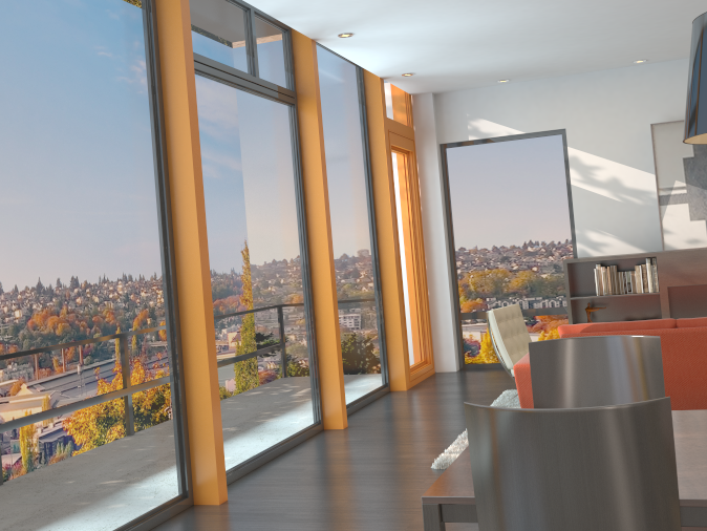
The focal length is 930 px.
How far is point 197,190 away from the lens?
212 inches

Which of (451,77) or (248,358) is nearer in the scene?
(248,358)

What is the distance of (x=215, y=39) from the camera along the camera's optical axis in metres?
6.21

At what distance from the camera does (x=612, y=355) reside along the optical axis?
358 cm

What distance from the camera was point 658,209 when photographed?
9.91m

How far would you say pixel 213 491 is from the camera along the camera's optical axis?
17.6 feet

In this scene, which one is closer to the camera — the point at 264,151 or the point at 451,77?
the point at 264,151

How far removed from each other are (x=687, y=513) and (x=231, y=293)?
13.9 ft

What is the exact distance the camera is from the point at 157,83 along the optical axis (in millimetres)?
5356

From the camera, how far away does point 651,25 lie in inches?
318

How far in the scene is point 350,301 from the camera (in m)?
8.51

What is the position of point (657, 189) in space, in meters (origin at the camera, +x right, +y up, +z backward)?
(3.12, 0.78, -9.65)

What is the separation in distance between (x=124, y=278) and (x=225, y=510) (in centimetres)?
142

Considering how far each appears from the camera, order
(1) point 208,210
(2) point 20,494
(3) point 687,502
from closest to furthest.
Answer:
(3) point 687,502, (2) point 20,494, (1) point 208,210

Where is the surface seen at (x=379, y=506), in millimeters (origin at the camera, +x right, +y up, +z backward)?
(136, -1296, -5081)

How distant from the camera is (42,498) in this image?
13.7 ft

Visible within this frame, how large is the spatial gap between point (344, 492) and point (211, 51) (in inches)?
117

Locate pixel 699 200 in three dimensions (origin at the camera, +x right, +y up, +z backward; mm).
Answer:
(3491, 656, -9515)

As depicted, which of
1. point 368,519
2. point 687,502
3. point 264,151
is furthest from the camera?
point 264,151

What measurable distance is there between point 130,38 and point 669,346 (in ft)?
11.5

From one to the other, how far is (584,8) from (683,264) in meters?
3.11

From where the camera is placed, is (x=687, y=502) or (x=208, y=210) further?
(x=208, y=210)

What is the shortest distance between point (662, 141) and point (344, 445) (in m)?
5.08
